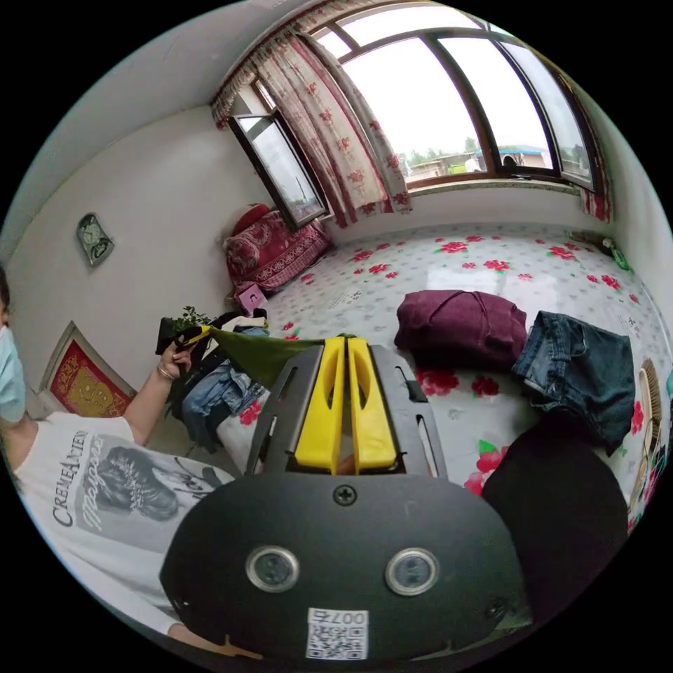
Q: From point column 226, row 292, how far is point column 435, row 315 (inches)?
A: 76.6 in
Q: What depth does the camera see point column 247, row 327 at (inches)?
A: 45.8 in
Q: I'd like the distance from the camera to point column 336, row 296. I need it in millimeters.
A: 1191 mm
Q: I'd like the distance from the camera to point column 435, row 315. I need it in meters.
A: 0.549 m
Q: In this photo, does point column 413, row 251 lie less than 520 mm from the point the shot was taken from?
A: no
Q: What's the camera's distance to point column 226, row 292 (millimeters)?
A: 1816 mm
